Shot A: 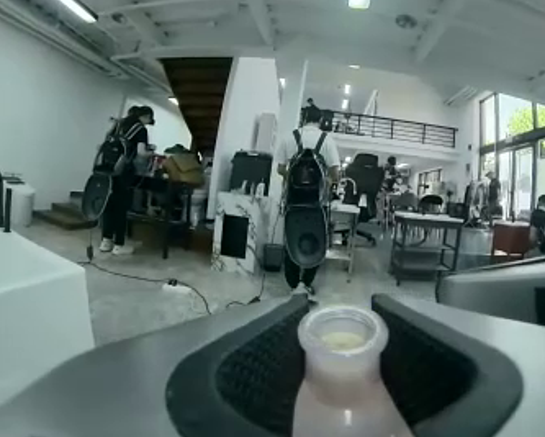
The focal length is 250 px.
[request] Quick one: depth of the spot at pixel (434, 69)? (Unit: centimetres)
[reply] 242cm
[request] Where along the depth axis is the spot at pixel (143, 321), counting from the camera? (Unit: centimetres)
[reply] 172cm
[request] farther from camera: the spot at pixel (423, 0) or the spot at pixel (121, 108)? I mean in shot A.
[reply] the spot at pixel (121, 108)
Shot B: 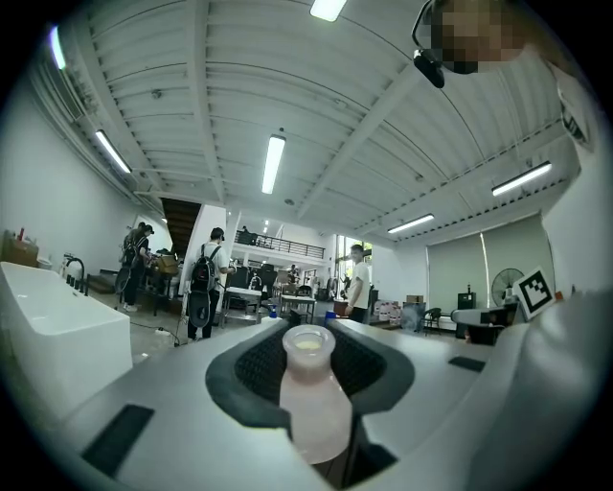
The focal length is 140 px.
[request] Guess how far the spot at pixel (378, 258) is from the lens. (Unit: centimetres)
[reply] 565cm
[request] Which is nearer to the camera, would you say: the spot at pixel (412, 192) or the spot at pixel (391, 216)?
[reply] the spot at pixel (412, 192)
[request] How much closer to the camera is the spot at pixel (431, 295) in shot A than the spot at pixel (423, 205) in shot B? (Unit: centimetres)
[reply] 41cm
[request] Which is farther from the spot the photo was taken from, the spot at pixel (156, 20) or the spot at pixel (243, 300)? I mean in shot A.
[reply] the spot at pixel (156, 20)
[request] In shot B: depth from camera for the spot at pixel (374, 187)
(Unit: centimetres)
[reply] 255cm
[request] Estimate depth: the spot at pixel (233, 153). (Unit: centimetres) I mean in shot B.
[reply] 210cm
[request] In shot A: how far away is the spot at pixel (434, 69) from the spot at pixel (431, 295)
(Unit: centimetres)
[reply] 290cm
